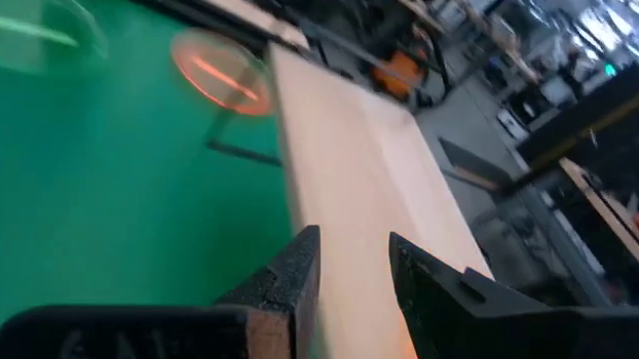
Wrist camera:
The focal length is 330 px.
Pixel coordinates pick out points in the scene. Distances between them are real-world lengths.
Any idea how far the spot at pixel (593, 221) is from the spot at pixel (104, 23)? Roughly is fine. 268 cm
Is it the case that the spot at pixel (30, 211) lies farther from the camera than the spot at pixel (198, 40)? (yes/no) no
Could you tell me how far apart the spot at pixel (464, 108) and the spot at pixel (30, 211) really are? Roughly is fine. 477 cm
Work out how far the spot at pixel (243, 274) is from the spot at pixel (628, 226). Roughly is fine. 238 cm
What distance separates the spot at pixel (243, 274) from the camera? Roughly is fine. 31 cm
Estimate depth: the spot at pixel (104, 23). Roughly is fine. 38 cm
